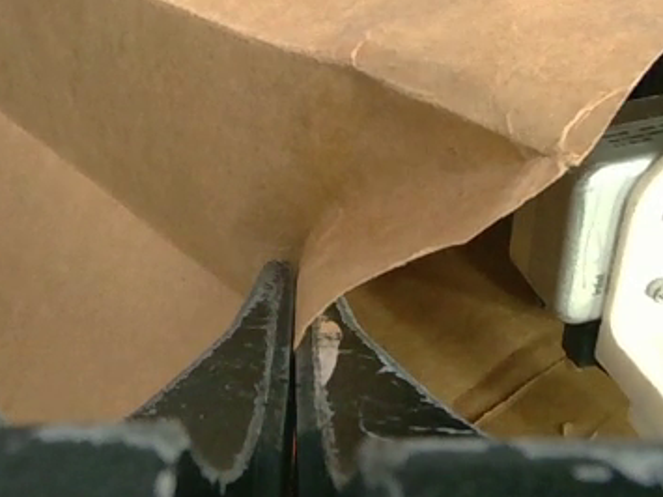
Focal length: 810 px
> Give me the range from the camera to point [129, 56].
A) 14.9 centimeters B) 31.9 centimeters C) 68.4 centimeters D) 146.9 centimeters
A
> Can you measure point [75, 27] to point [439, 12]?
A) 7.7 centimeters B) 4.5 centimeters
A
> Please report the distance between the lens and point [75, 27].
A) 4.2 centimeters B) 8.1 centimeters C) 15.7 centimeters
C
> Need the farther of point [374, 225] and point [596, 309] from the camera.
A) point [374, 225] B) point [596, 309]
B
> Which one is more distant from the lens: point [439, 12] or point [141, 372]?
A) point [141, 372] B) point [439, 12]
A
